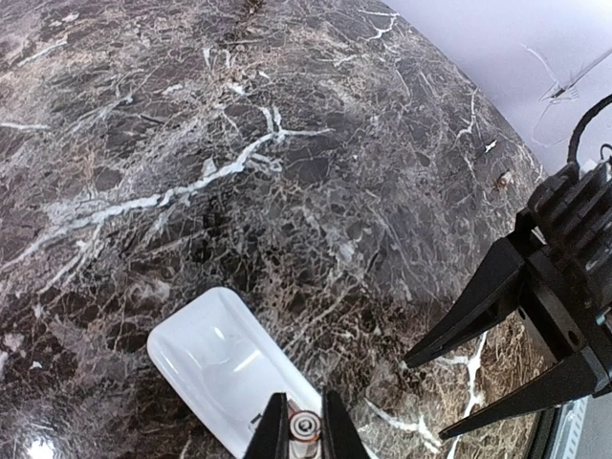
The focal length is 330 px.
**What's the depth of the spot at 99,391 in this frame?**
4.5 in.

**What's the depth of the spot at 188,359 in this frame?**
4.8 in.

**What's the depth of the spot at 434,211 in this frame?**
9.9 in.

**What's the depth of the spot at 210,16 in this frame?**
9.6 in.

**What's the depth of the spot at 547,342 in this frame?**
5.3 in.

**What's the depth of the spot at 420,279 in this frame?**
8.5 in.

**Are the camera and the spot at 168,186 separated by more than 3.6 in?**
Yes.

